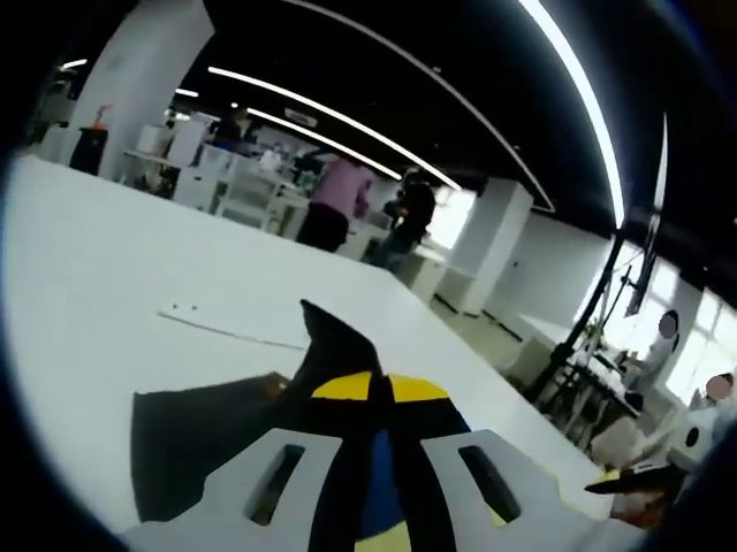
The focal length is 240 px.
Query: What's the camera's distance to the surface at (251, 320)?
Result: The camera is 35.1 cm from the surface at (251, 320).
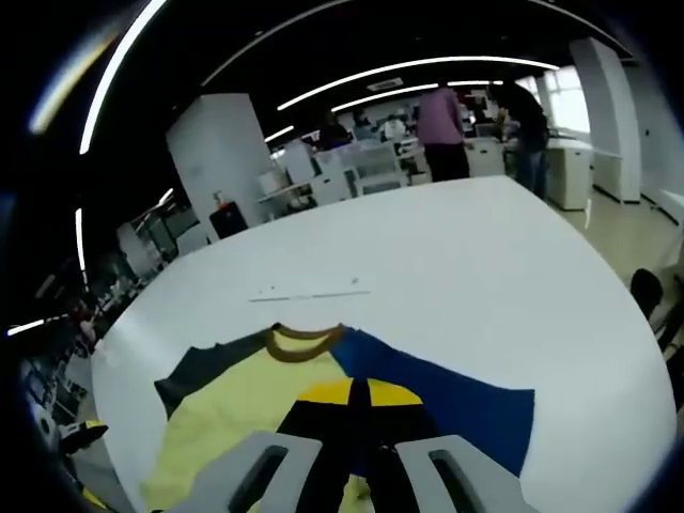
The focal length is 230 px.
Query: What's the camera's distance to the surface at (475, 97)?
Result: The camera is 309.7 cm from the surface at (475, 97).
